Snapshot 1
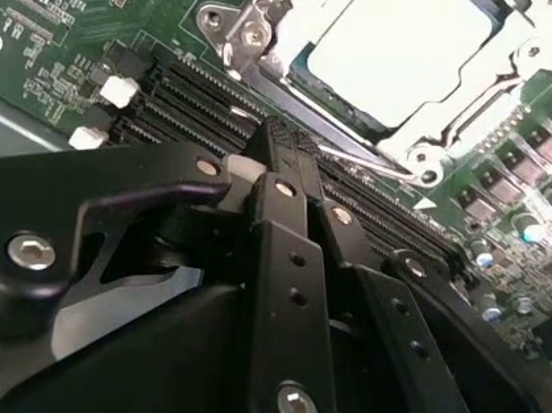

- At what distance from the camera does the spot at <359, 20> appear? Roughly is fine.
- 148 millimetres
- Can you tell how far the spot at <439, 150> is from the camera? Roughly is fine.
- 177 millimetres
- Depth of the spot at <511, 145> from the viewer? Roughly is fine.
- 184 millimetres
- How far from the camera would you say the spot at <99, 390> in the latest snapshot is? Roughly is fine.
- 61 millimetres
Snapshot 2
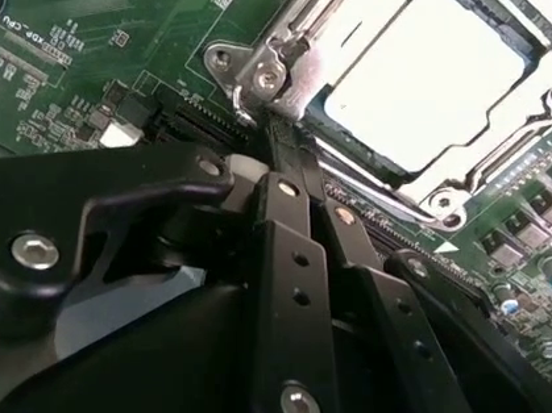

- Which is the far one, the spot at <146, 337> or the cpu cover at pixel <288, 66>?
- The cpu cover at pixel <288, 66>
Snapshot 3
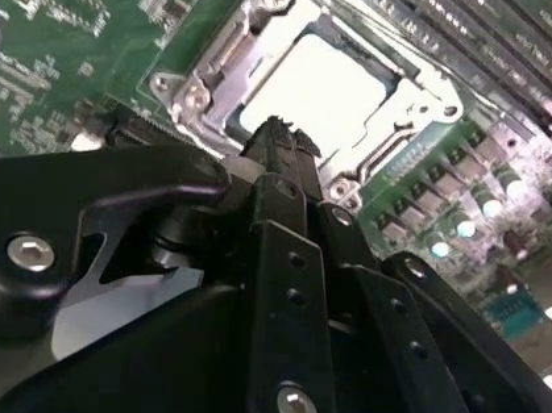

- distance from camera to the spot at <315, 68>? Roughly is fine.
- 180 millimetres
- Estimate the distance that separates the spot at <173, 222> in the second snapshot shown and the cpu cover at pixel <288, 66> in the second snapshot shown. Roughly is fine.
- 58 millimetres
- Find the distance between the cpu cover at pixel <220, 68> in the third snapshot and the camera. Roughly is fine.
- 179 millimetres
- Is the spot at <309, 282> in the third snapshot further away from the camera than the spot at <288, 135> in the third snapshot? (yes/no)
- No
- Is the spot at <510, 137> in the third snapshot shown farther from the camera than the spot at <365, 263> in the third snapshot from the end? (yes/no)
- Yes
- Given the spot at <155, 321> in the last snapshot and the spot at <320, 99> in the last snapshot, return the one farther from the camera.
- The spot at <320, 99> in the last snapshot
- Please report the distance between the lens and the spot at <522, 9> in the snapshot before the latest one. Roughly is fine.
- 137 millimetres
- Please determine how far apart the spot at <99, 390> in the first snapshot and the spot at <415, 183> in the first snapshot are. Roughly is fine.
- 150 millimetres
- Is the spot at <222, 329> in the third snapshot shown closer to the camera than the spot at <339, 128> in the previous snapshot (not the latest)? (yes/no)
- Yes
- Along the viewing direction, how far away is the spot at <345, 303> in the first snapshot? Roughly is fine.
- 102 millimetres
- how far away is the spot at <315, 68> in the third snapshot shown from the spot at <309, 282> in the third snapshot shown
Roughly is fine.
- 109 millimetres
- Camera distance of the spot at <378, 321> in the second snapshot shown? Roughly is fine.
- 89 millimetres
